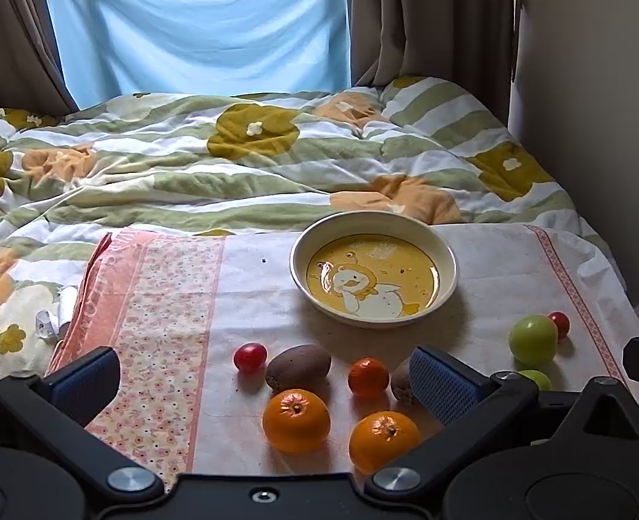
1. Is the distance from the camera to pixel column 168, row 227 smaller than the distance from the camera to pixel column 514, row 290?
no
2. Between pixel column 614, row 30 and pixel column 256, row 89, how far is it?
1.295 m
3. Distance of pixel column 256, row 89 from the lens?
1.656 m
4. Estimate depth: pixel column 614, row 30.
0.883 m
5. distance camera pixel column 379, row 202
0.978 m
